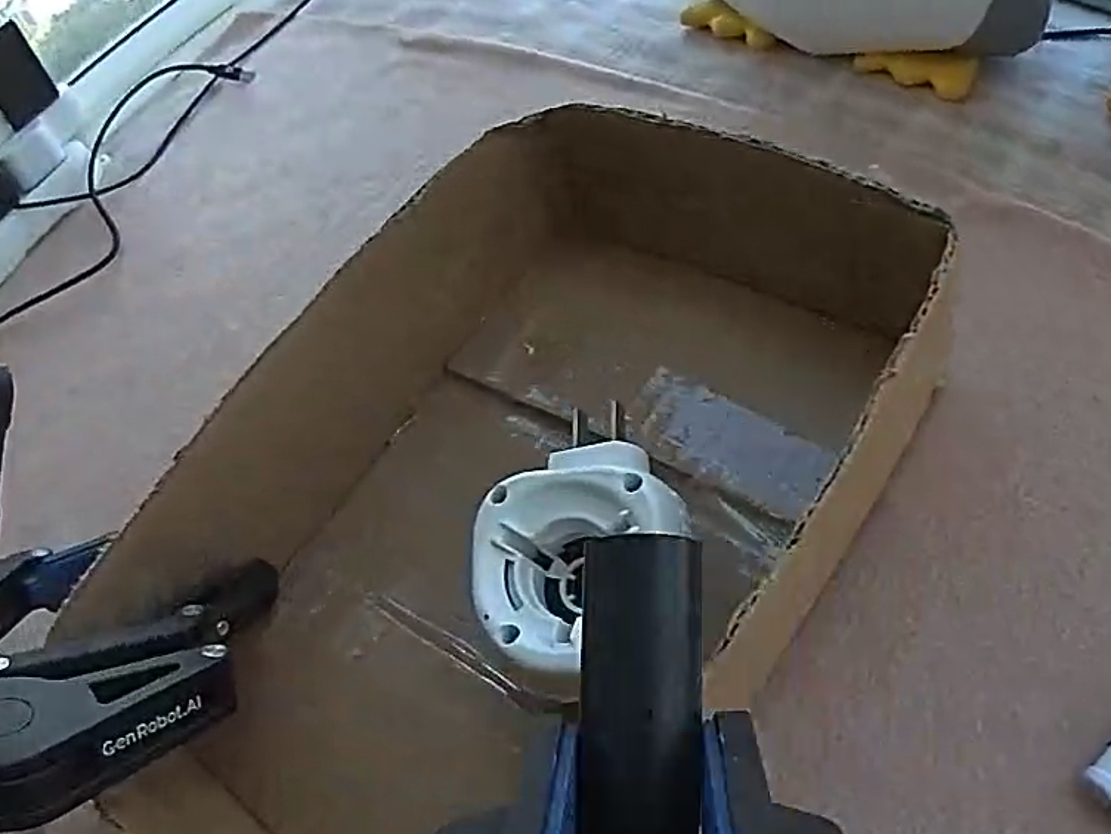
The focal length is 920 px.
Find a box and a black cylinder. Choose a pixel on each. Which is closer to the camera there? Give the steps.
Box: at (760, 302), depth ≈ 31.1 cm
Black cylinder: at (644, 722), depth ≈ 11.4 cm
Comparison: 11.4 < 31.1
Closer: black cylinder
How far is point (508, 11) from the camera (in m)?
0.469
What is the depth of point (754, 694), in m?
0.240
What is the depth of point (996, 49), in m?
0.351
